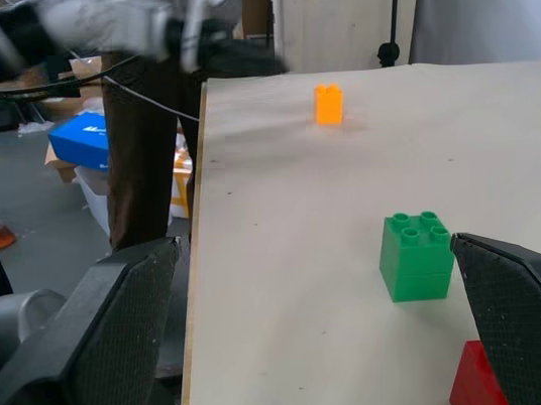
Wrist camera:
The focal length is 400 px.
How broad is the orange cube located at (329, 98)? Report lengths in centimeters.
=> 3.3 cm
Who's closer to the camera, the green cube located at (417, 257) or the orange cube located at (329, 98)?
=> the green cube
